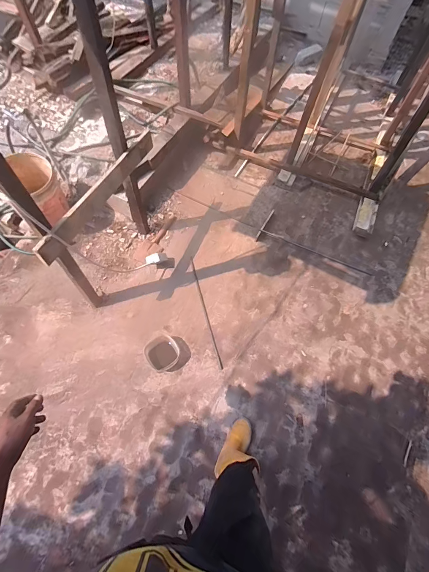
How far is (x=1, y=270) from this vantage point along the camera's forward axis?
5.116 feet

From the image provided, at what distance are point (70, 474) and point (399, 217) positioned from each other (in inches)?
91.25

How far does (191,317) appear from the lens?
4.962 feet

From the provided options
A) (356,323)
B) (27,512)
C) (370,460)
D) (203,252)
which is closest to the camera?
(27,512)

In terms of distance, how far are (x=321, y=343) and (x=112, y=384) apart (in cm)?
106.1

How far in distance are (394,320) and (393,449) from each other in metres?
0.640

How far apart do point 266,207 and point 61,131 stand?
4.690 ft

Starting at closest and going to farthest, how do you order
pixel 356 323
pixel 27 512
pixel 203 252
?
pixel 27 512
pixel 356 323
pixel 203 252

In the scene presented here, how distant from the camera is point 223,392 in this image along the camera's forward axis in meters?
1.347

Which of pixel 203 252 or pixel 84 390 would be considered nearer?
pixel 84 390

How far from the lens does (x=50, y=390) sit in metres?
1.304

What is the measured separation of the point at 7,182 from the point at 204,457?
125.4 cm

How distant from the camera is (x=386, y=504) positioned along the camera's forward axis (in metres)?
1.138

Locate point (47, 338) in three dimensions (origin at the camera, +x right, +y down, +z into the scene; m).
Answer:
(-0.836, 0.264, 1.422)

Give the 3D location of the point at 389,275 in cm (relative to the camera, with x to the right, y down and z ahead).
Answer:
(102.1, -6.3, 165.7)

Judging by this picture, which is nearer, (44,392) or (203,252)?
(44,392)

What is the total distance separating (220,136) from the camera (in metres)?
2.019

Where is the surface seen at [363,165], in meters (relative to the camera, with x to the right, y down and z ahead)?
(1.083, -0.875, 2.057)

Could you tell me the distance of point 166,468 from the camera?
3.919 feet

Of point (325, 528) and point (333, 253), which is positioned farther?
point (333, 253)

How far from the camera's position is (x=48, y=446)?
1198 mm

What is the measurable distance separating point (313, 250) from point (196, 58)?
1.818 metres

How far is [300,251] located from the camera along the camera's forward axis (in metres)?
1.754
